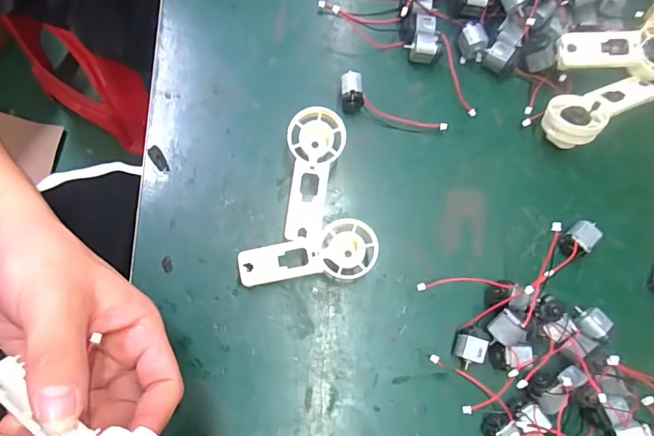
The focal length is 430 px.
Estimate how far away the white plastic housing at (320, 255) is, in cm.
30.1
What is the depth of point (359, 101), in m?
0.314
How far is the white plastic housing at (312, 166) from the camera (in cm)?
30.9
